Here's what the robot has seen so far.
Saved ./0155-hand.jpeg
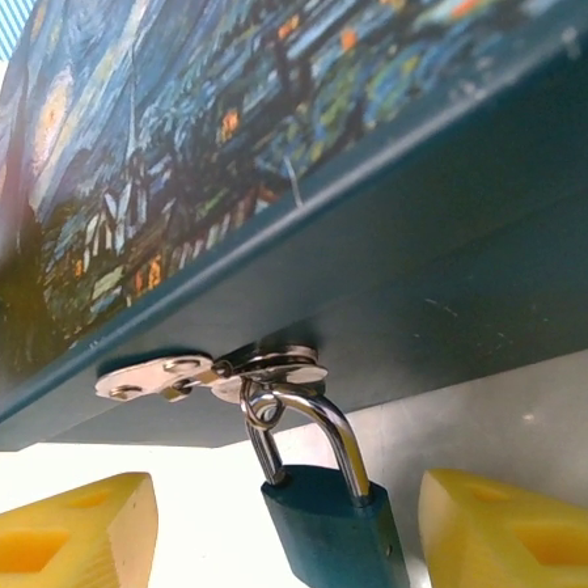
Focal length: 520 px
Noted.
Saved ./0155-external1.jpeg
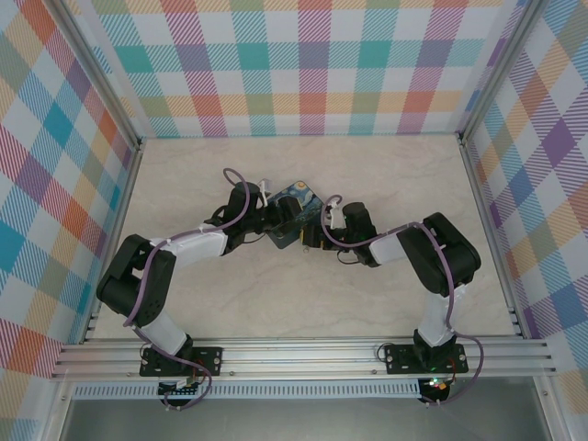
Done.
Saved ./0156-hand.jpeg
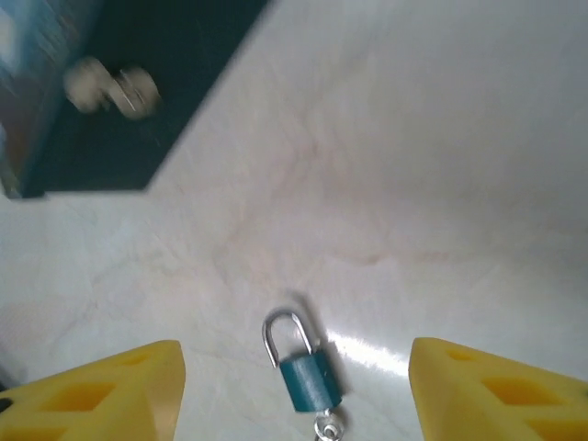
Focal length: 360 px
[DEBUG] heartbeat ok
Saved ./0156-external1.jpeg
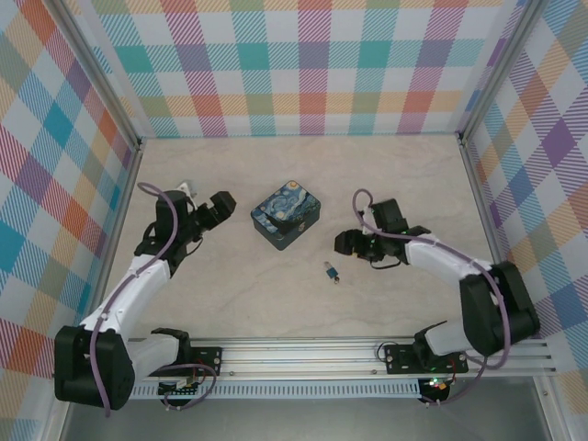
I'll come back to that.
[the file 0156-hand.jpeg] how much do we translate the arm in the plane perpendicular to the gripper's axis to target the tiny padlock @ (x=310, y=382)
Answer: To face the tiny padlock @ (x=310, y=382) head-on, the hand should translate 0.7 centimeters right and 6.4 centimeters down.
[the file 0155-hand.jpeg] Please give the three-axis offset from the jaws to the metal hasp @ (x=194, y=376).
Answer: The three-part move needed to put the fingertips on the metal hasp @ (x=194, y=376) is 1.3 centimeters left, 3.2 centimeters up and 0.9 centimeters back.
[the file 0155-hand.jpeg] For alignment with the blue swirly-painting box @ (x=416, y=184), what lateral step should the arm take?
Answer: The left/right displacement of the blue swirly-painting box @ (x=416, y=184) relative to the tool tip is 0.9 centimeters right.
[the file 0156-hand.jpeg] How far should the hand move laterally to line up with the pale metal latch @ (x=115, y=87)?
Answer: Seen from the wrist camera, the pale metal latch @ (x=115, y=87) is offset from the fingertips by 8.0 centimeters left.
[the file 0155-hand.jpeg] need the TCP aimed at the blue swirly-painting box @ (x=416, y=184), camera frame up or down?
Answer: To point straight at the blue swirly-painting box @ (x=416, y=184), the robot's hand shifts in its camera picture up.
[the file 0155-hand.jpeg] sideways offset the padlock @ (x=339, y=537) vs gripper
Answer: The lateral offset of the padlock @ (x=339, y=537) from the gripper fingertips is 0.9 centimeters right.
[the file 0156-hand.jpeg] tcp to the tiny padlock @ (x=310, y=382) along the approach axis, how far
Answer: The approach depth from the fingertips to the tiny padlock @ (x=310, y=382) is about 4.6 centimeters.
